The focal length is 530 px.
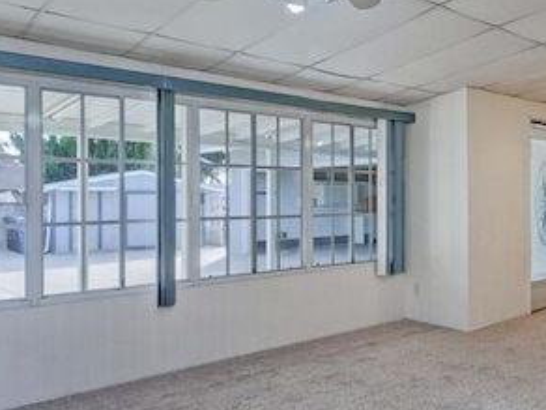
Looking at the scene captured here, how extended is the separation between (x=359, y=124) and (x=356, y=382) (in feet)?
9.21

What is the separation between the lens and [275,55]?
4.03m

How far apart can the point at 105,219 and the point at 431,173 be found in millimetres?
3307

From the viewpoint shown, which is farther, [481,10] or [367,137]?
[367,137]

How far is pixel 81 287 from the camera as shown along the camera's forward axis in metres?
3.99

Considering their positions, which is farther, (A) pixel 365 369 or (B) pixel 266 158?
(B) pixel 266 158

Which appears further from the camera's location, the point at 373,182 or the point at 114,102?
the point at 373,182

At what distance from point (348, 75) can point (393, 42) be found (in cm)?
90

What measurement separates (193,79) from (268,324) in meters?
2.24

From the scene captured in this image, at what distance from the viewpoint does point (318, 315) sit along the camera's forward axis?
16.9 ft

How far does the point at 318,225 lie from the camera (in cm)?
525

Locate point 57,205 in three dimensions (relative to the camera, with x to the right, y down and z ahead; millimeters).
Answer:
(-1517, 3, 3922)

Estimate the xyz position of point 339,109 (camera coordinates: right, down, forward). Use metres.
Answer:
(0.68, -0.95, 5.21)

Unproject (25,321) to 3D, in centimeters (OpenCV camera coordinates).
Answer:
(-166, 79, 375)

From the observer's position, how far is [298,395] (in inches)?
142

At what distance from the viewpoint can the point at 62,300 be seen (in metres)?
3.87

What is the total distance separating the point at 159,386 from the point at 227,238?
1339mm

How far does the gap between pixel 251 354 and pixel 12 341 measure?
186 cm

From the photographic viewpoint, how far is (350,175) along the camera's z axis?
5526 mm

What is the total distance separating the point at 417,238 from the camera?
5.69 m

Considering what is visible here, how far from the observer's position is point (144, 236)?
425 cm

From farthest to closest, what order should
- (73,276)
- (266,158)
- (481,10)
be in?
(266,158), (73,276), (481,10)

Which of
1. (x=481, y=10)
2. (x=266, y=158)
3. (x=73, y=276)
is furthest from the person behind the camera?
(x=266, y=158)
